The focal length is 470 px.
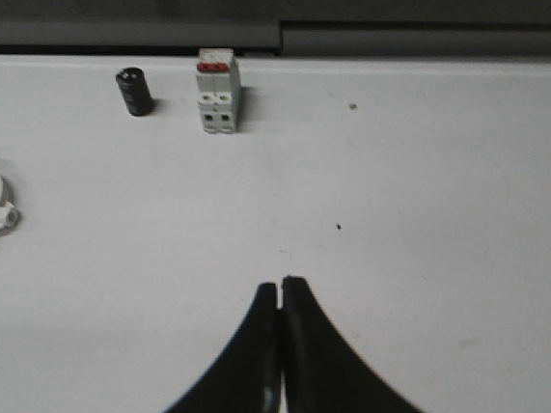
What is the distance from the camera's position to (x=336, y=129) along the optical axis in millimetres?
519

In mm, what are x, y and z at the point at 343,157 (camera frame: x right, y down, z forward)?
(70, -51, 493)

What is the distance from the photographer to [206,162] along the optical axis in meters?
0.49

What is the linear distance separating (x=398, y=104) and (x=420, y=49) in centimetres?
10.2

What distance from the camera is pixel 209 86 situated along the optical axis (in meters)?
0.49

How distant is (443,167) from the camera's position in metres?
0.48

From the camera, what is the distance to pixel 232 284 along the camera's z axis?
1.327 feet

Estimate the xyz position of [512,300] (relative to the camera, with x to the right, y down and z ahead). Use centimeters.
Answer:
(19.2, 7.6, 38.9)

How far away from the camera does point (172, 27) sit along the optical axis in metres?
0.57

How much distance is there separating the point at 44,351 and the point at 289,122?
1.053ft

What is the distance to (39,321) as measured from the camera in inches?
15.25

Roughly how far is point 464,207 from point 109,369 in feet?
1.10

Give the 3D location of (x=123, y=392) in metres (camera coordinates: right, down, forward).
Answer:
(-0.110, 0.134, 0.352)

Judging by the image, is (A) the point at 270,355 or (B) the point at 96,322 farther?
(B) the point at 96,322

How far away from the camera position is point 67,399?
0.35 meters

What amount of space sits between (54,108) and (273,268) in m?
0.33

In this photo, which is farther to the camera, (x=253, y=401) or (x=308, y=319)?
(x=308, y=319)

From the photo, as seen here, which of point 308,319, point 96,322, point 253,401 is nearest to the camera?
point 253,401

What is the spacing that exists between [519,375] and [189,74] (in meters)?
0.46

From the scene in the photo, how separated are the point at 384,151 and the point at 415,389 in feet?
0.79

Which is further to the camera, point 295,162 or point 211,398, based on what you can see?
point 295,162

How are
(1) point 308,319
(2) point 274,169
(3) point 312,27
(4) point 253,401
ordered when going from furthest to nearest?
(3) point 312,27
(2) point 274,169
(1) point 308,319
(4) point 253,401

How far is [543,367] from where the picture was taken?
35.5 cm
